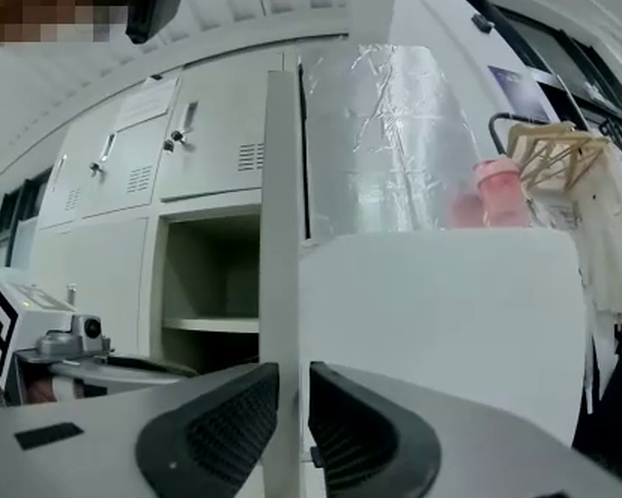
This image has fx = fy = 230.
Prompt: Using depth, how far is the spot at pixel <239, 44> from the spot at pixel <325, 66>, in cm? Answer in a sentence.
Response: Between the spot at pixel <239, 44> and the spot at pixel <325, 66>, the distance is 104.4 cm.

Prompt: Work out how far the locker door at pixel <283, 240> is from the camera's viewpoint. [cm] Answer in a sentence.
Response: In camera coordinates, the locker door at pixel <283, 240> has a depth of 11.8 cm.

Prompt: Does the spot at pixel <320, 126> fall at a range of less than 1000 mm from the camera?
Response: Yes

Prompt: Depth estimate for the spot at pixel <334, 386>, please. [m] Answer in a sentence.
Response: The z-distance from the camera to the spot at pixel <334, 386> is 0.086 m.

